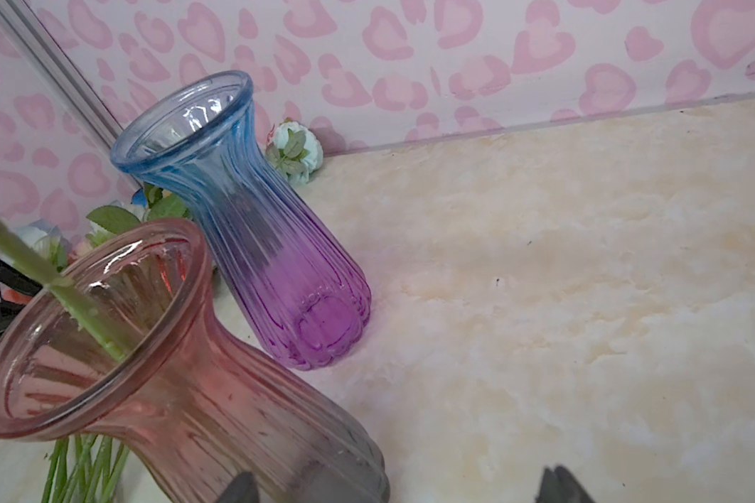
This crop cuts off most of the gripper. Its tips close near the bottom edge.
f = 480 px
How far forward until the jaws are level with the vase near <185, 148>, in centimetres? around 20.5 centimetres
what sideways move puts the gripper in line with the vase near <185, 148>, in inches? 4.9 inches left
